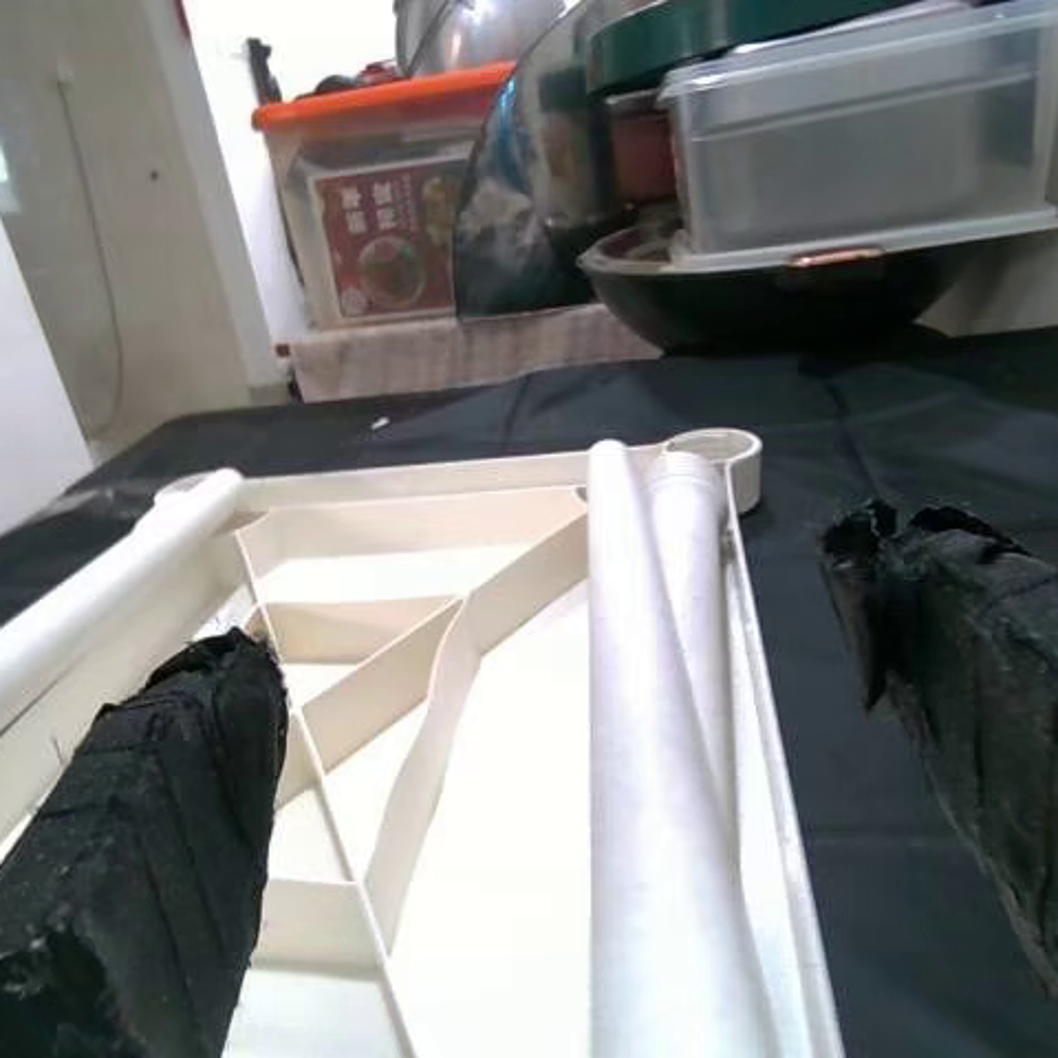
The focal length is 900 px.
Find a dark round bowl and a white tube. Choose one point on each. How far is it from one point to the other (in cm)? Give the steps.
Dark round bowl: at (829, 298), depth ≈ 70.0 cm
White tube: at (679, 990), depth ≈ 16.4 cm
Gap in the image plane ≈ 35.0 cm
Depth gap = 70.0 - 16.4 = 53.6 cm
Distance = √(gap in the image plane² + depth gap²) = √(35.0² + 53.6²) = 64.0 cm
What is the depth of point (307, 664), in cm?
39.8
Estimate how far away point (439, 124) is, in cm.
105.7
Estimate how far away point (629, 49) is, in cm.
74.5
